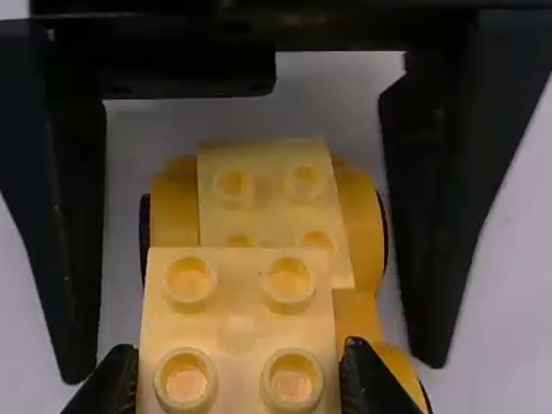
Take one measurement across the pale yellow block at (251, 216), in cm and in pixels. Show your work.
Actual span ≈ 3.1 cm
Edges: (199, 219), (340, 212)
Apparent span = √((340 − 199)² + (219 − 212)²) = 141 px
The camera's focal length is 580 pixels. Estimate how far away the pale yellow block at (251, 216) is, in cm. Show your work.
Depth = focal length × actual span ÷ apparent span = 580 × 3.1 ÷ 141 = 12.8 cm
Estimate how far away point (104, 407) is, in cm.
7.5
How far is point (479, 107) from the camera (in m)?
0.117
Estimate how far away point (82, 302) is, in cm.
13.0
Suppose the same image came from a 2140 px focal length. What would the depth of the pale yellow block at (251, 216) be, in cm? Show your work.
Depth = focal length × actual span ÷ apparent span = 2140 × 3.1 ÷ 141 = 47.0 cm
